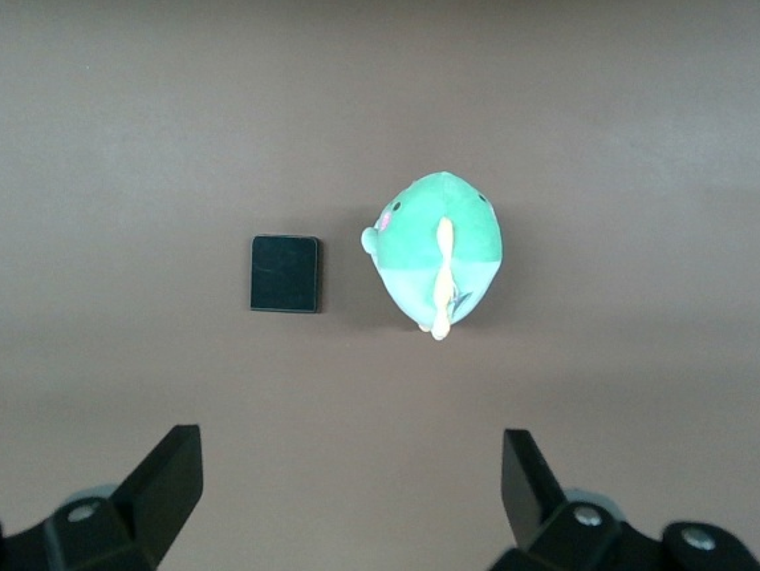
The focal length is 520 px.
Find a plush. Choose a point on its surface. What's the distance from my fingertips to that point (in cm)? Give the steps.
Where the fingertips would meet: at (356, 441), depth ≈ 16.4 cm
Plush: at (433, 244), depth ≈ 38.8 cm
Ahead = object depth − fingertip depth = 38.8 − 16.4 = 22.4 cm
Right of the fingertips ≈ 4.3 cm
Down from the fingertips ≈ -6.7 cm
Straight-line distance = √(ahead² + right² + down²) = √(22.4² + 4.3² + (-6.7)²) = 23.8 cm
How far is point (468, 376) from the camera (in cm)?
56.8
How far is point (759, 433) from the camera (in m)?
0.559
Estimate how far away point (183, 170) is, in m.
0.567
